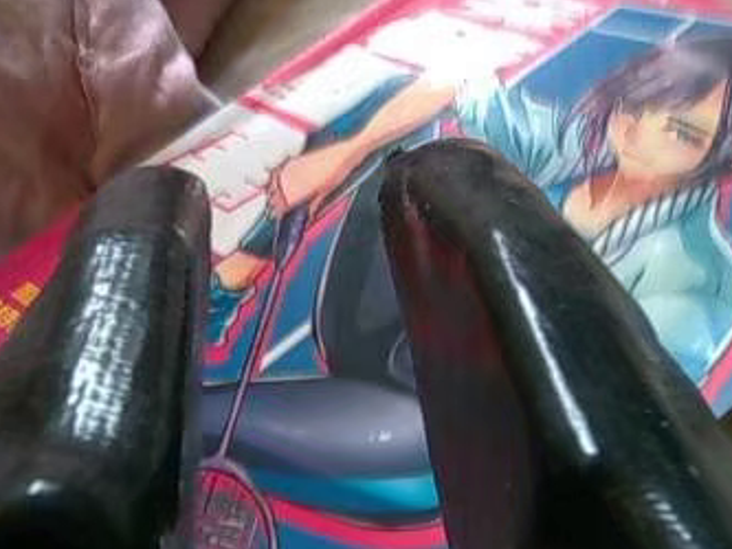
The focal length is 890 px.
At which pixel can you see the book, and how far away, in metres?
(645, 196), 0.200 metres

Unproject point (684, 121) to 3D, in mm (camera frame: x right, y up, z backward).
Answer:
(72, 35, -208)

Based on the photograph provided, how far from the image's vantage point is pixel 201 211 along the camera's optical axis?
9.3 cm

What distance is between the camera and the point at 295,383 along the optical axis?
0.197m

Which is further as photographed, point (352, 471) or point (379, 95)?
point (379, 95)

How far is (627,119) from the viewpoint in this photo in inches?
8.35

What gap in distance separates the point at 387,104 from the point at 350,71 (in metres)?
0.018

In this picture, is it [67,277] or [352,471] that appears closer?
[67,277]

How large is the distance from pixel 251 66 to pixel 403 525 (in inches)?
6.00

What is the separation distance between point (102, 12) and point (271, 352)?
0.358ft

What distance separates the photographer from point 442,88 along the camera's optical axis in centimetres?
23.1

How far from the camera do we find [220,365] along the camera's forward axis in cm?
20.3

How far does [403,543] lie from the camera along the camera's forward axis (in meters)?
0.174

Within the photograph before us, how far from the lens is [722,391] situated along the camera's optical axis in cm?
17.3

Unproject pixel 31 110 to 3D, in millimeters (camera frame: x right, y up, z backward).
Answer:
(-90, 44, -230)

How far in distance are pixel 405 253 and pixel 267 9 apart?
0.677ft

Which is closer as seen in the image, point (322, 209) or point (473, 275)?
point (473, 275)

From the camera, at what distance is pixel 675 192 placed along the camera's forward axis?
19.9cm
